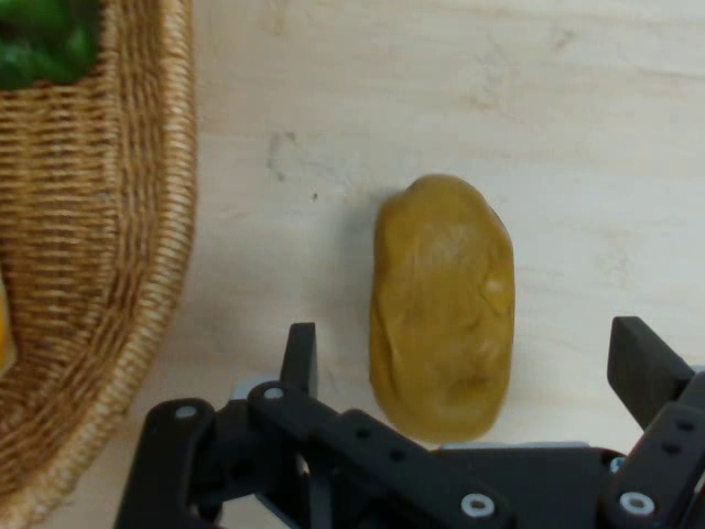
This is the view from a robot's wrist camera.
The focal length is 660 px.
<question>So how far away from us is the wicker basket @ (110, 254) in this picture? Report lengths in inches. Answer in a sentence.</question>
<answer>The wicker basket @ (110, 254) sits 10.4 inches from the camera.</answer>
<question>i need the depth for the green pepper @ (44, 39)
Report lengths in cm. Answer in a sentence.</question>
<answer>From the viewpoint of this photo, the green pepper @ (44, 39) is 24.4 centimetres away.</answer>
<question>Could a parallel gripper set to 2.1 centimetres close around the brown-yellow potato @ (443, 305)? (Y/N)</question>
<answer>N</answer>
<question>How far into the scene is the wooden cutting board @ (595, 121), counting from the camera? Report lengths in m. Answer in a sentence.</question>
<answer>Seen from the camera, the wooden cutting board @ (595, 121) lies at a depth of 0.283 metres.</answer>
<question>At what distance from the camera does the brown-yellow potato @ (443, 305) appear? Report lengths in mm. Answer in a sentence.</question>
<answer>The range from the camera to the brown-yellow potato @ (443, 305) is 220 millimetres.</answer>
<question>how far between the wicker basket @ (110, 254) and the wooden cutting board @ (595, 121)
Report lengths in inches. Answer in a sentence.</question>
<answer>Measured point to point, the wicker basket @ (110, 254) and the wooden cutting board @ (595, 121) are 8.1 inches apart.</answer>
